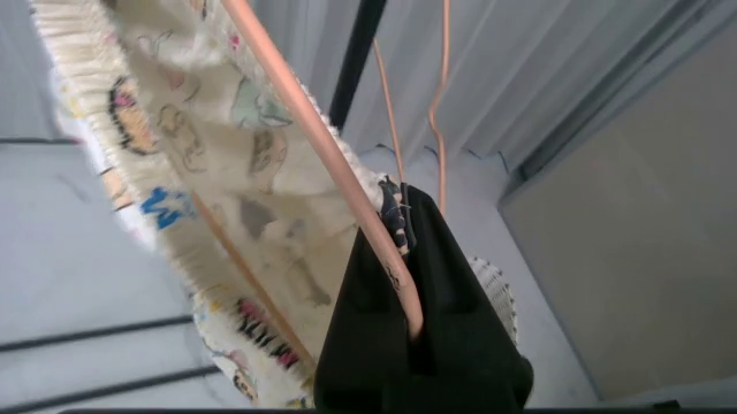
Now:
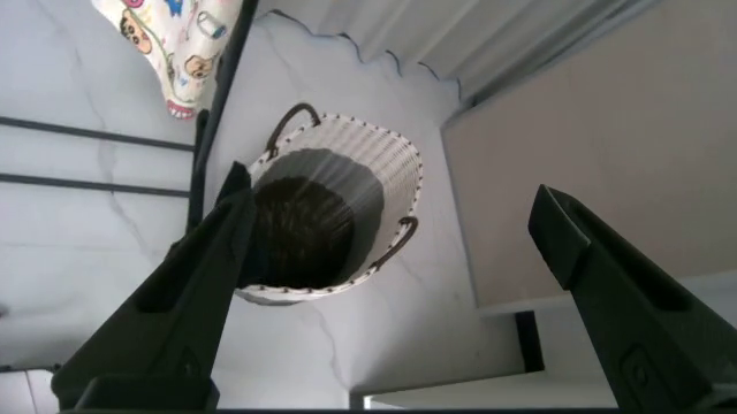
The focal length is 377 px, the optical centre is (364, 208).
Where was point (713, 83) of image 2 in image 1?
out of view
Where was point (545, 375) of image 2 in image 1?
out of view
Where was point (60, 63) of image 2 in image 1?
[139, 258]
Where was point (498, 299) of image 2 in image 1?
[623, 389]
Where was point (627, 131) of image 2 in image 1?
[722, 182]
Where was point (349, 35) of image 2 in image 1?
[384, 144]
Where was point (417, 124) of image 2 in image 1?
[474, 211]
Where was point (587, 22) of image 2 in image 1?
[626, 73]
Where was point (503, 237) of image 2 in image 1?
[607, 316]
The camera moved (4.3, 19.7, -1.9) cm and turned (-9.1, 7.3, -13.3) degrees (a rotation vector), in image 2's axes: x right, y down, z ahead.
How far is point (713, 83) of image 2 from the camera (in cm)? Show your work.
Same point in image 1: out of view, so can't triangulate
Estimated depth: about 93.7 cm
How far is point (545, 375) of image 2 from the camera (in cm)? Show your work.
Same point in image 1: out of view, so can't triangulate
Estimated depth: about 128.4 cm
